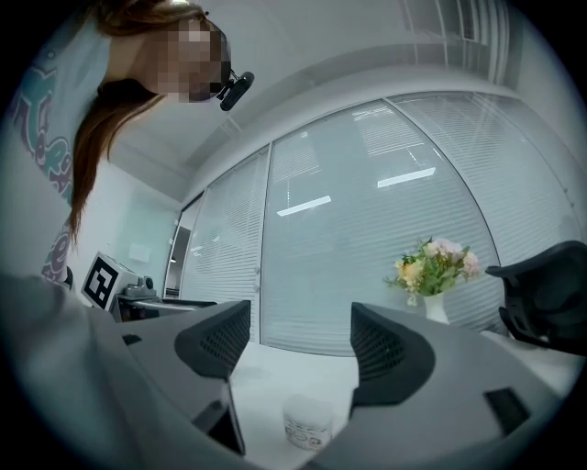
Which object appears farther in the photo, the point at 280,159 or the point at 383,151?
the point at 280,159

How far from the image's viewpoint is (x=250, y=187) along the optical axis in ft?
3.423

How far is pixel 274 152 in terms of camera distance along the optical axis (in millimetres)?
1073

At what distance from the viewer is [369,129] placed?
2.259 ft

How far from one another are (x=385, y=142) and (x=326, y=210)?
1.740 feet

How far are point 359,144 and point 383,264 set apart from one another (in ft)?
2.231

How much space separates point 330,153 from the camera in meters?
0.765

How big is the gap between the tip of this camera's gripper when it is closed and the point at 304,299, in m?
0.499

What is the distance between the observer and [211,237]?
1088mm

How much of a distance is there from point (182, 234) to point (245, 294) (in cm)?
200.7

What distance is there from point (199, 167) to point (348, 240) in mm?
3117

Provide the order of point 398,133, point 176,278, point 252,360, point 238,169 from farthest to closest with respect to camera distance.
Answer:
point 176,278 > point 238,169 > point 398,133 > point 252,360

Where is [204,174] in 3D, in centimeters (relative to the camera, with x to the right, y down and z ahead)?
(-145.4, -97.1, 185.5)

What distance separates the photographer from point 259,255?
743 mm

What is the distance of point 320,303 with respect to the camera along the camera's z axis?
1.704 ft

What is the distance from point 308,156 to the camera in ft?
2.790

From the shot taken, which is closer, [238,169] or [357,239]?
[357,239]

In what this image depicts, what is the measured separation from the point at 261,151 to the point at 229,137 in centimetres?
135.2

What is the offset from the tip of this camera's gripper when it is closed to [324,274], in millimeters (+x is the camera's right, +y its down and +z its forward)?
(119, 102, 448)

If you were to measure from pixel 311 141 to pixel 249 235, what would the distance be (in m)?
0.799

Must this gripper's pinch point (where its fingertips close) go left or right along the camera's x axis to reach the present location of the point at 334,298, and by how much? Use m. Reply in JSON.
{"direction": "right", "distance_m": 0.151}

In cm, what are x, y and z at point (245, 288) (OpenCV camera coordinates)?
(-28.5, 29.0, 71.5)

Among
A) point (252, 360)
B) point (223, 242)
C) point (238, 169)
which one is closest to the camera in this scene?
point (252, 360)

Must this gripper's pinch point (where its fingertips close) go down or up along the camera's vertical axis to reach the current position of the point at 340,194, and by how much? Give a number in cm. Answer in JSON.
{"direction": "up", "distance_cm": 25.7}

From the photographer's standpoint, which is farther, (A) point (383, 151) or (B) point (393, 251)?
(A) point (383, 151)

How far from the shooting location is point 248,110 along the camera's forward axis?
161.6 centimetres

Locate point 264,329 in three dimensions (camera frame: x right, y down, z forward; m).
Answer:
(-0.155, 0.444, 0.584)
